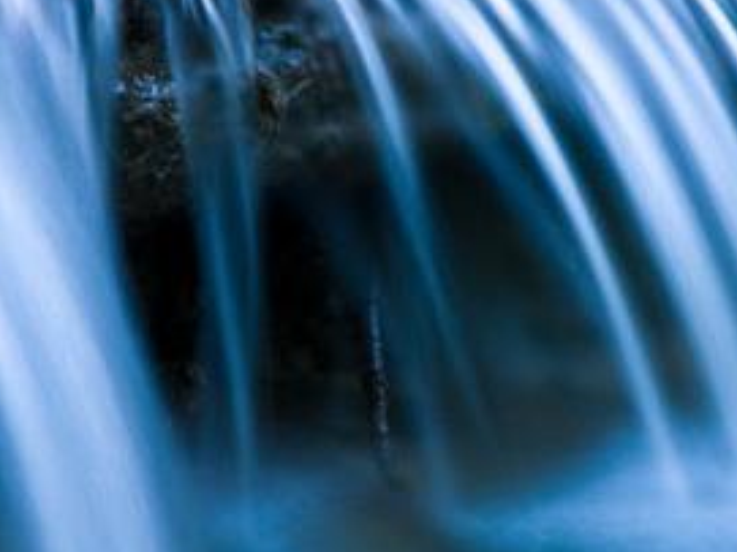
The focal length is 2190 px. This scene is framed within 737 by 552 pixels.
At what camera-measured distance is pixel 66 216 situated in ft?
11.5

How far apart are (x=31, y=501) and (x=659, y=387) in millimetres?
1346

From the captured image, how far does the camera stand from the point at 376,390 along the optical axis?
4015 mm

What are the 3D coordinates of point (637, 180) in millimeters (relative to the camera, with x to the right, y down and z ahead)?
(519, -184, 4203)

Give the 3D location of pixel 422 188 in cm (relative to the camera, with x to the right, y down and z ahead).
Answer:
(10, -16, 398)

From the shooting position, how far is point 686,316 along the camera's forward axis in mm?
4162

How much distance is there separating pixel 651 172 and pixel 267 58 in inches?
33.9

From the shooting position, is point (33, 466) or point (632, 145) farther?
point (632, 145)

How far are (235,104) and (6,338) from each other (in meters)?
0.66

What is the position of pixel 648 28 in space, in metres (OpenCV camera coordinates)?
(0.57, -0.50, 4.43)

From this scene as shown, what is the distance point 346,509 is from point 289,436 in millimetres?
181

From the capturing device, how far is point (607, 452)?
4.08 meters

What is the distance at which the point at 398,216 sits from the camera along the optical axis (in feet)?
13.1

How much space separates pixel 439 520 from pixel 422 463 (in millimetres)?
138

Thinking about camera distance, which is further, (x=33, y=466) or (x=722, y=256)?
(x=722, y=256)

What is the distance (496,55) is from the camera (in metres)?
4.14

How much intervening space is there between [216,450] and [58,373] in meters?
0.61

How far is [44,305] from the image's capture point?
3.38m

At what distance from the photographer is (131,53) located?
3.66 meters

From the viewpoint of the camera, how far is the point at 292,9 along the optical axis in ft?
12.7
